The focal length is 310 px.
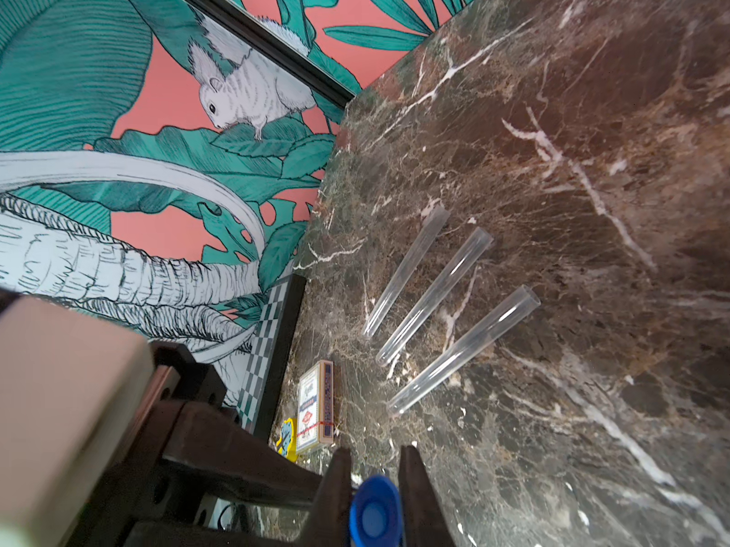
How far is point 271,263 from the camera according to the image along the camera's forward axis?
67.0 cm

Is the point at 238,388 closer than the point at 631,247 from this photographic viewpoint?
No

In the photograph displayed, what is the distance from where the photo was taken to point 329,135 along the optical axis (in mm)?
695

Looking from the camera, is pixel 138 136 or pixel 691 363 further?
pixel 138 136

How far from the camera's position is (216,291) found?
626mm

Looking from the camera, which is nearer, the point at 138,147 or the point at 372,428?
the point at 372,428

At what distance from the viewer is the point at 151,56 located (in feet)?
1.762

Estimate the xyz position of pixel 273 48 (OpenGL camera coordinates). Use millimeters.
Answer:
(-175, 405, -604)

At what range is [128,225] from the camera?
0.547 m

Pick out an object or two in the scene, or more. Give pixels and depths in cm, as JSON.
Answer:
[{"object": "small bright blue plastic stopper", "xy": [374, 516], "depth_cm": 7.3}]

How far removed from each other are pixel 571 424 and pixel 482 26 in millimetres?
358

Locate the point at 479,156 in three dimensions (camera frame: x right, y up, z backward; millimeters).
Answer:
(102, 96, -272)

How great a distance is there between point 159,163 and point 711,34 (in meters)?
0.678

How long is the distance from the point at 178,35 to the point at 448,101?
20.25 inches

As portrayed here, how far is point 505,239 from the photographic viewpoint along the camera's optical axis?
223mm

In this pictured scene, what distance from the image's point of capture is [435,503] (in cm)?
6.6

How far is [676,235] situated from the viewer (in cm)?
14.3

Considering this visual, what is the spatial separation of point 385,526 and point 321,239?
0.496 meters
